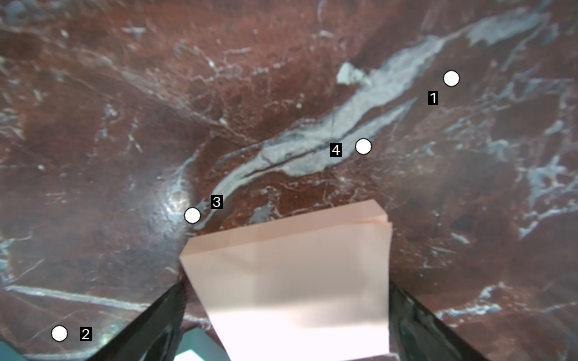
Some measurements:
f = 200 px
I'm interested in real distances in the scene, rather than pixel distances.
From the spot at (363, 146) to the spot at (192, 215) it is 7.0 cm.
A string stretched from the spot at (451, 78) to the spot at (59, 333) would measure 20.5 cm.
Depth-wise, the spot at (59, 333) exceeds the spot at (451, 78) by 4.2 cm.
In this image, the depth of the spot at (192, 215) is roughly 8.1 cm.
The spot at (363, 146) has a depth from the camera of 7.2 cm.
